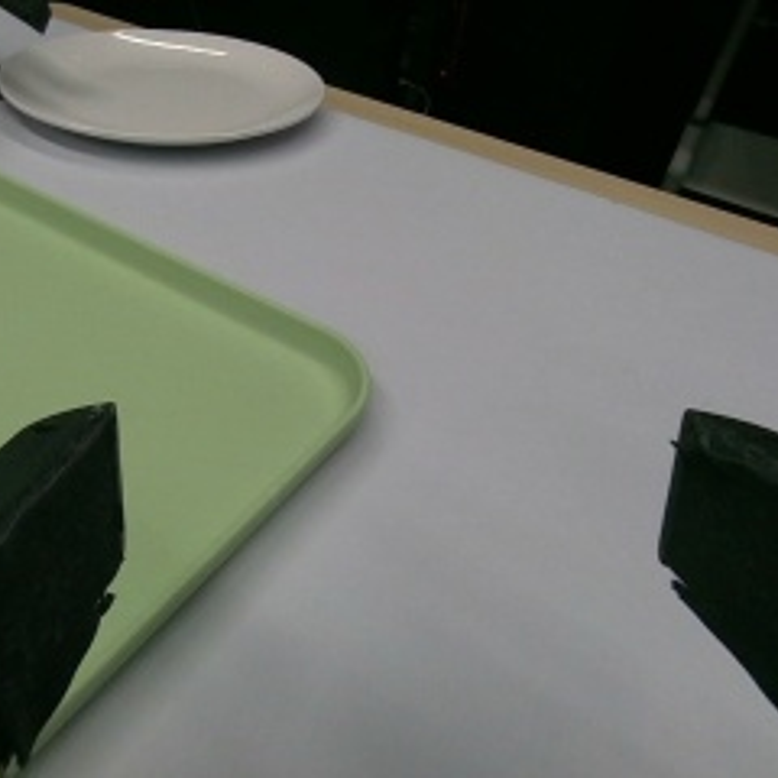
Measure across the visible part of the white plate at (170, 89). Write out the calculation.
True size ≈ 19.5 cm
Edge pixels: (1, 87), (322, 87)
Size in pixels = 322 - 1 = 321 px
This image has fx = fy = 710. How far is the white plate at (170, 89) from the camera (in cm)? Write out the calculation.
Distance from the camera = focal length * true size / size in pixels = 710 * 19.5 / 321 = 43.1 cm
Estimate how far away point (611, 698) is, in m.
0.18
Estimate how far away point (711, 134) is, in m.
1.54
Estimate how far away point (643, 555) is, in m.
0.22
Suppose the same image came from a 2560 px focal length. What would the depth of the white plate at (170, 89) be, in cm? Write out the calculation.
Distance from the camera = focal length * true size / size in pixels = 2560 * 19.5 / 321 = 155.5 cm
